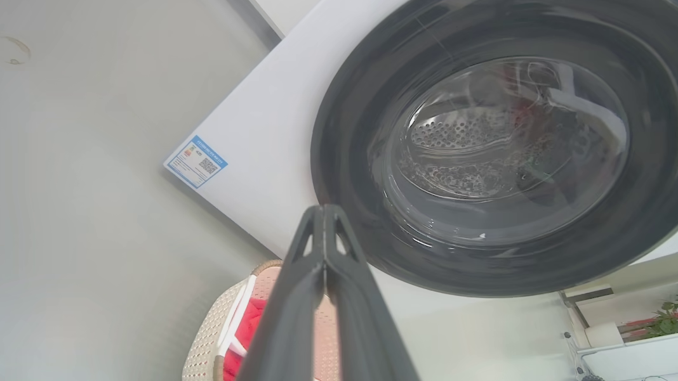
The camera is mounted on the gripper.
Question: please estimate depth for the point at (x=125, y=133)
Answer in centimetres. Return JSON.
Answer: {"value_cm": 54}

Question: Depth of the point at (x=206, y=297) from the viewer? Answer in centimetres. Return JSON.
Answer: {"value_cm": 53}

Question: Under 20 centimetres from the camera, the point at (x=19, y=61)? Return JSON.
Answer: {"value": false}

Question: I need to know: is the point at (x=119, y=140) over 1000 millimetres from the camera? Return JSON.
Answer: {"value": false}

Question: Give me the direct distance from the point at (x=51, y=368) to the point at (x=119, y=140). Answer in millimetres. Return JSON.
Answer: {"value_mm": 359}

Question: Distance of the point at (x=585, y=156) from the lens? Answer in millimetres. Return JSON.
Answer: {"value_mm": 403}

